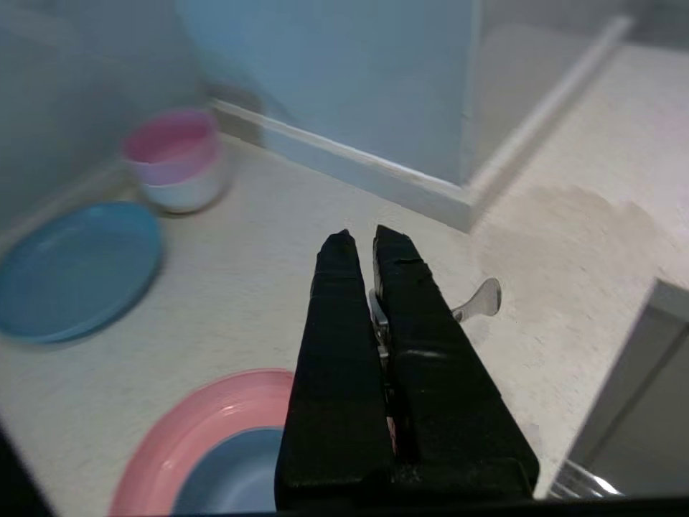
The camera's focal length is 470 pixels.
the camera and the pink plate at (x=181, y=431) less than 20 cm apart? No.
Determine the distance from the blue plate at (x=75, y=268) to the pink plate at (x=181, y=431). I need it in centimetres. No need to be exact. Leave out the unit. 27
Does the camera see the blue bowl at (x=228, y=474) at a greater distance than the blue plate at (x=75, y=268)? No.
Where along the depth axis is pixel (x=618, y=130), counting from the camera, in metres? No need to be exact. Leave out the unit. 0.54
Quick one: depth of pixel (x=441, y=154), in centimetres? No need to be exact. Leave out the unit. 47
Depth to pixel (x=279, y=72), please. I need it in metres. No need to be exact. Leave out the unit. 0.56
